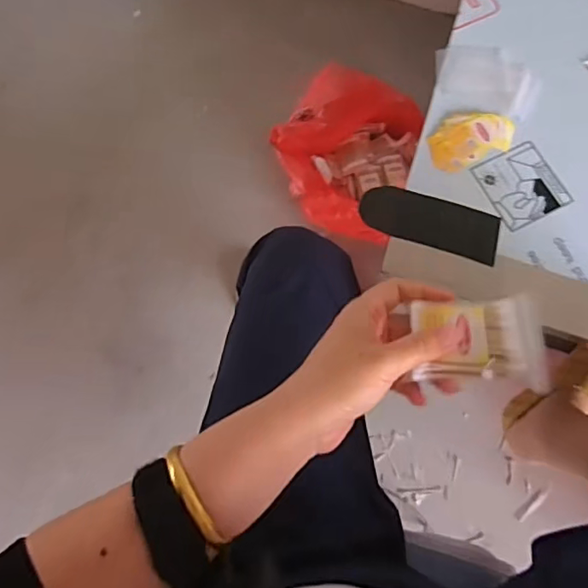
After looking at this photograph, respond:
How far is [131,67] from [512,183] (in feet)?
2.457

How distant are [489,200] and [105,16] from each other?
2.538 ft

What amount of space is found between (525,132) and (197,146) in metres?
0.663

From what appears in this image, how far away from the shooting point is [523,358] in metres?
0.347

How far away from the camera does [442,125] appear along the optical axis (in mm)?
629

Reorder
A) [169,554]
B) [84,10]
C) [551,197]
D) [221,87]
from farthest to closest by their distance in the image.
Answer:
1. [221,87]
2. [84,10]
3. [551,197]
4. [169,554]

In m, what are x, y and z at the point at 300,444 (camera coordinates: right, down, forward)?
(0.005, 0.086, 0.342)

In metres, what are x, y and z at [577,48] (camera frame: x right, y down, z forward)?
(0.391, -0.336, 0.649)

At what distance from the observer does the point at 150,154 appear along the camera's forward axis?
3.371 ft

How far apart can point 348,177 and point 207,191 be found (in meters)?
0.297

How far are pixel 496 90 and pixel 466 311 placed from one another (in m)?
0.415

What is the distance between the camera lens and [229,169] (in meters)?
1.101

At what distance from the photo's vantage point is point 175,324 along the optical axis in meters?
1.054

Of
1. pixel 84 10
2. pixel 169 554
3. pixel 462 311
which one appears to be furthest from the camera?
pixel 84 10

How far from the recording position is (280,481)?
0.353 metres

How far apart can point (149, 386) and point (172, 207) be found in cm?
33.6

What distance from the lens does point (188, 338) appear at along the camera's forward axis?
1062 millimetres

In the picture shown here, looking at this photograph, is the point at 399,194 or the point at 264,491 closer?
the point at 264,491

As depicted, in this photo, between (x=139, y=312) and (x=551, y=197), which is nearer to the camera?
(x=551, y=197)

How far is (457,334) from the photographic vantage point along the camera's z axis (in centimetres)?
36.1

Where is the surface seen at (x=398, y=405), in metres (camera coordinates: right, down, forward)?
(0.191, 0.192, 1.015)

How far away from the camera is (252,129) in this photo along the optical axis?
3.626ft

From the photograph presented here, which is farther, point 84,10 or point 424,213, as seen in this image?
point 84,10
